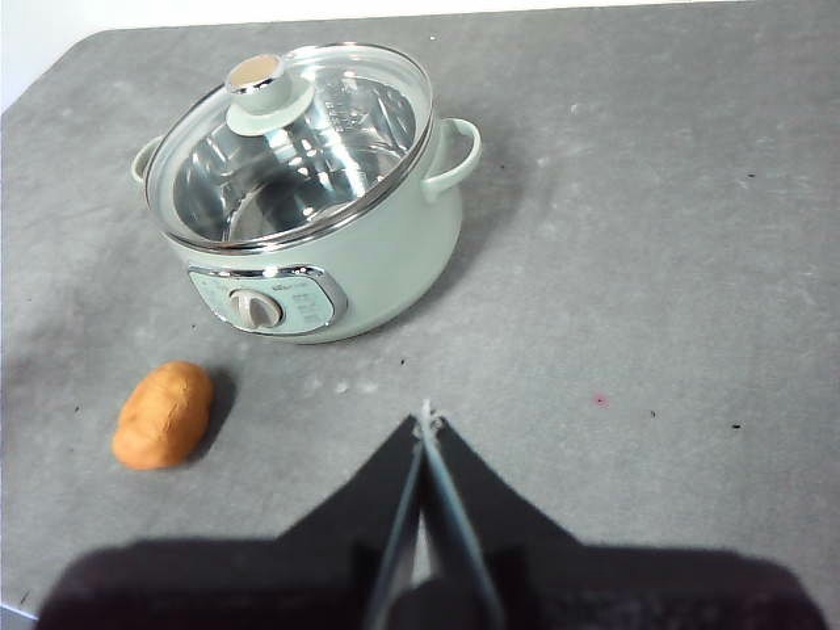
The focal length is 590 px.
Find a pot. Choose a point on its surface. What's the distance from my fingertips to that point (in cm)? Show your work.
Where the fingertips would meet: pixel (430, 427), depth ≈ 13.4 cm
Pot: pixel (348, 263), depth ≈ 42.1 cm
Forward = object depth - fingertip depth = 42.1 - 13.4 = 28.7 cm
Right of the fingertips ≈ -5.9 cm
Down from the fingertips ≈ -6.1 cm
Total distance = √(forward² + right² + down²) = √(28.7² + (-5.9)² + (-6.1)²) = 29.9 cm
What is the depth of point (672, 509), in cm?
37.8
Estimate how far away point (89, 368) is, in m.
0.557
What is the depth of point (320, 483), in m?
0.441
